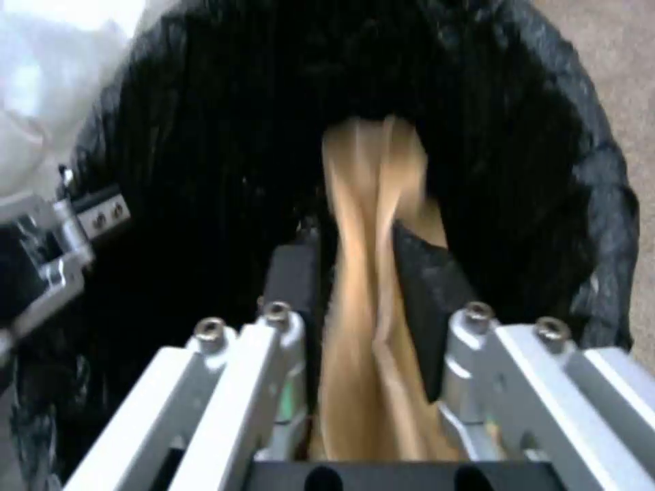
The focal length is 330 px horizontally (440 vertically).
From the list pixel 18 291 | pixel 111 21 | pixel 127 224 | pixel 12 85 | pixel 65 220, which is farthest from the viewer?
pixel 111 21

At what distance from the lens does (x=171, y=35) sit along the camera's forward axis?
0.202 metres

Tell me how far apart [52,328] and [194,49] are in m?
0.144

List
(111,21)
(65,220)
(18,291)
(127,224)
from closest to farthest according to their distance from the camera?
(18,291)
(65,220)
(127,224)
(111,21)

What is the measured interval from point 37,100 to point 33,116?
0.043 ft

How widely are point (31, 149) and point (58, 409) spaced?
1.070 ft

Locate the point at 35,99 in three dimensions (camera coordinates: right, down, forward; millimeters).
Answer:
(-315, -119, 352)

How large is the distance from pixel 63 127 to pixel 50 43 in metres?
0.066

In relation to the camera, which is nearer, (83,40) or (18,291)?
(18,291)

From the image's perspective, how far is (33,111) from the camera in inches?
13.90

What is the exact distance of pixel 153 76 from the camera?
202 millimetres

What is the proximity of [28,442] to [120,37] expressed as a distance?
15.33 inches

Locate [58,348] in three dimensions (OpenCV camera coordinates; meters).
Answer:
(-0.126, 0.036, 0.153)

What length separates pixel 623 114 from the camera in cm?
53.1

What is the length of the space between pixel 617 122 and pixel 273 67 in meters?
0.580

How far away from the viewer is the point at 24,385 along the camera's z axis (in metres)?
0.140

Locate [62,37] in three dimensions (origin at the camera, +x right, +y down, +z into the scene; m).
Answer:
(-0.292, -0.172, 0.359)

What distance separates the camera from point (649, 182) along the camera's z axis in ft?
1.511

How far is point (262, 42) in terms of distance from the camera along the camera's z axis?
23.1cm

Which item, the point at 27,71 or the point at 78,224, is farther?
the point at 27,71

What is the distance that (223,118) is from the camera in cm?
23.8

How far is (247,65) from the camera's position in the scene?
23.4 cm

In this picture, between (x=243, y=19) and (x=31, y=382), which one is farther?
(x=243, y=19)
